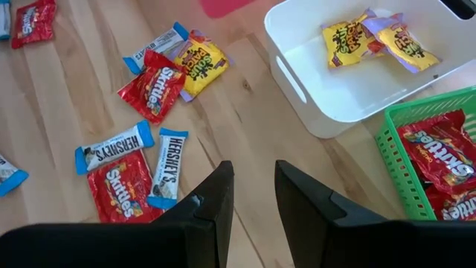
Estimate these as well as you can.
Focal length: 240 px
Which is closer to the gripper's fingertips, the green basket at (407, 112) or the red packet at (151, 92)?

the green basket

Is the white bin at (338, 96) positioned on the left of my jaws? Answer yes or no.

no

